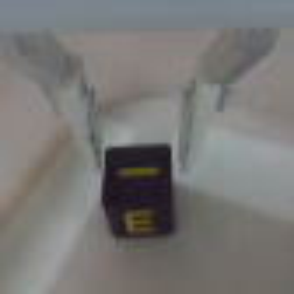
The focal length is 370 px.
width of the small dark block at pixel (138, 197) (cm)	3.2
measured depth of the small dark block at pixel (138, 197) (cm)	17.4
